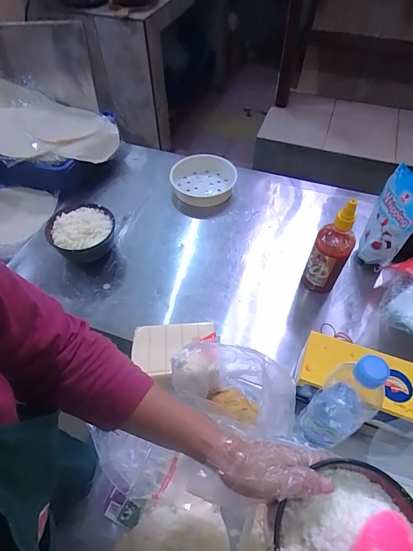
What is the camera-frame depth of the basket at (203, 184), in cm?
90.5
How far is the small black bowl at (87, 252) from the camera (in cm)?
76.2
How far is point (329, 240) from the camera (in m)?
0.628
